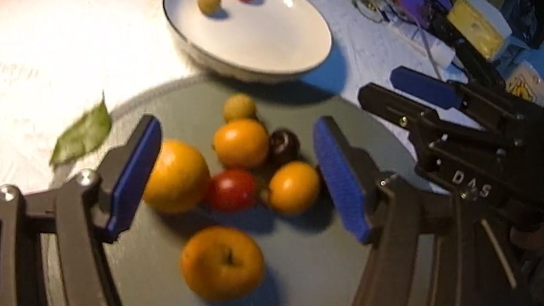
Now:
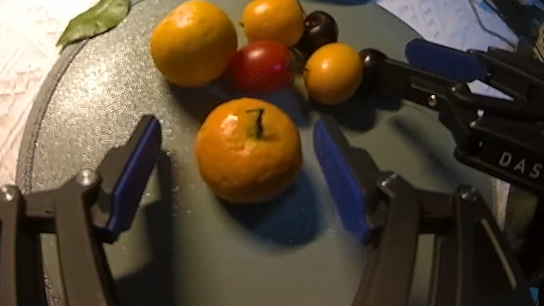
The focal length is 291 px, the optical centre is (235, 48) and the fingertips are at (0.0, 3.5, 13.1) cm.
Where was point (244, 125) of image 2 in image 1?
[217, 256]
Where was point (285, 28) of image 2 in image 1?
[252, 154]
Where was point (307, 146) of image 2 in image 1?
[271, 255]
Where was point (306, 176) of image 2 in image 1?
[271, 274]
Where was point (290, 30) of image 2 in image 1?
[256, 155]
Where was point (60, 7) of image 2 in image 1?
[46, 121]
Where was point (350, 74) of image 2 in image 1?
[308, 190]
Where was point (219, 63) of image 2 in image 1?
[196, 197]
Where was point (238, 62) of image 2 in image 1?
[211, 192]
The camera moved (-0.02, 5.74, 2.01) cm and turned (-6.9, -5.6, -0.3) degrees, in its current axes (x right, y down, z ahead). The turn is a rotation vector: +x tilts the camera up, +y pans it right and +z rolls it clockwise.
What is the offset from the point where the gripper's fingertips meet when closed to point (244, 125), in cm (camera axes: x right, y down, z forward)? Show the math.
Same point in image 1: (217, 256)
Lens distortion: too large to triangulate
Depth ≈ 10.6 cm
Right of the camera = (x − centre x) × depth / focal length = (244 − 235) × 10.6 / 291 = 0.3 cm
Down from the camera = (y − centre y) × depth / focal length = (125 − 48) × 10.6 / 291 = 2.8 cm
Offset = (right, down, depth) − fingertips = (0.3, 2.8, 10.6) − (0.0, 3.5, 13.1) = (0.3, -0.7, -2.5) cm
Between the fingers? maybe
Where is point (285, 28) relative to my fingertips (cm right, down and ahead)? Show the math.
Same point in image 1: (252, 154)
Lens distortion: small
With the camera's turn undone = (252, 154) rotated by (6.9, 5.6, 0.3) degrees = (279, 117)
Shift in y = 117 − 28 = 89 px
Pixels from centre = 117 − 48 = 69 px
Depth = (focal length × move down − pixels from centre × move ahead) / shift = (291 × 5.74 − 69 × 2.01) / 89 = (1670.34 − 138.69) / 89 = 1531.65 / 89 = 17.2 cm
Right of the camera = (x − centre x) × depth / focal length = (285 − 235) × 17.2 / 291 = 3.0 cm
Down from the camera = (y − centre y) × depth / focal length = (28 − 48) × 17.2 / 291 = -1.2 cm
Offset = (right, down, depth) − fingertips = (3.0, -1.2, 17.2) − (0.0, 3.5, 13.1) = (3.0, -4.7, 4.1) cm
Between the fingers? no
